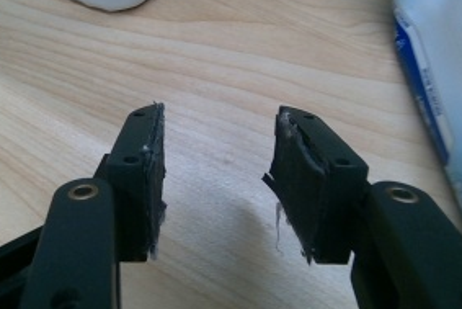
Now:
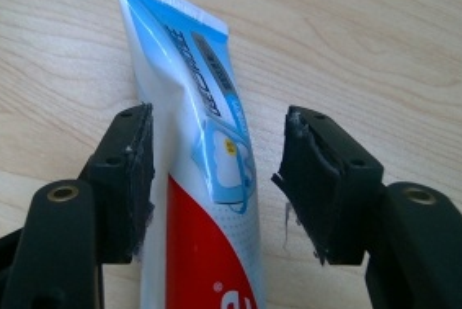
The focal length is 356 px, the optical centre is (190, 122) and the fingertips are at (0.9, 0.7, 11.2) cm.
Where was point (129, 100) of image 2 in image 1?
[369, 23]
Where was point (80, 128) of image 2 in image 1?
[335, 37]
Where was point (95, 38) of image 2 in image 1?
out of view
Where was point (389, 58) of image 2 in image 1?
out of view
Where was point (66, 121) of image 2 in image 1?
[322, 32]
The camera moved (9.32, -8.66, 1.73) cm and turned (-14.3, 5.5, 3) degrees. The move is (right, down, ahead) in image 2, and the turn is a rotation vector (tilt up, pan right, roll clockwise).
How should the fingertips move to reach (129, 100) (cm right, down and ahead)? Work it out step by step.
Match in image 1: (369, 23)
Lens distortion: small
Without the rotation = (369, 23) rotated by (14.3, -5.5, -3) degrees = (337, -85)
Shift in x = 337 − 129 = 208 px
Pixels from centre = 337 − 190 = 147 px
Depth = (focal length × move right − pixels from centre × move ahead) ÷ shift = (356 × 9.32 − 147 × 1.73) ÷ 208 = (3317.92 − 254.31) ÷ 208 = 3063.61 ÷ 208 = 14.7 cm
Right of the camera = (x − centre x) × depth ÷ focal length = (129 − 190) × 14.7 ÷ 356 = -2.5 cm
Down from the camera = (y − centre y) × depth ÷ focal length = (100 − 122) × 14.7 ÷ 356 = -0.9 cm
From the fingertips = (right, down, depth) − fingertips = (-2.5, -0.9, 14.7) − (0.9, 0.7, 11.2) = (-3.4, -1.6, 3.5) cm
Is that point where the fingertips would close? no
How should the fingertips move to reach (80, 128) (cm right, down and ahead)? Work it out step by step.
Match in image 1: (335, 37)
Lens distortion: small
Without the rotation = (335, 37) rotated by (14.3, -5.5, -3) degrees = (301, -68)
Shift in x = 301 − 80 = 221 px
Pixels from centre = 301 − 190 = 111 px
Depth = (focal length × move right − pixels from centre × move ahead) ÷ shift = (356 × 9.32 − 111 × 1.73) ÷ 221 = (3317.92 − 192.03) ÷ 221 = 3125.89 ÷ 221 = 14.1 cm
Right of the camera = (x − centre x) × depth ÷ focal length = (80 − 190) × 14.1 ÷ 356 = -4.4 cm
Down from the camera = (y − centre y) × depth ÷ focal length = (128 − 122) × 14.1 ÷ 356 = 0.2 cm
From the fingertips = (right, down, depth) − fingertips = (-4.4, 0.2, 14.1) − (0.9, 0.7, 11.2) = (-5.3, -0.5, 2.9) cm
Is that point where the fingertips would close? no
